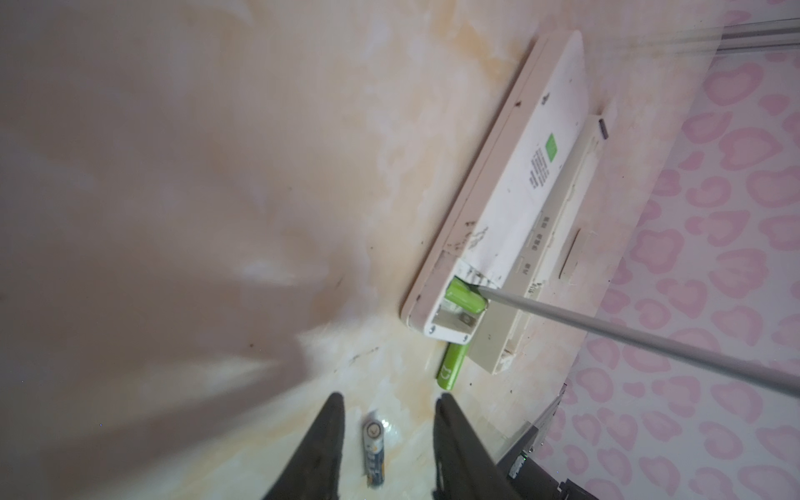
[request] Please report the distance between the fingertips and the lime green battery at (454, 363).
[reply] ~7.8 centimetres
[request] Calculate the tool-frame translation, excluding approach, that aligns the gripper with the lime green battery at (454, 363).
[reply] 3.9 centimetres to the right, 4.0 centimetres down
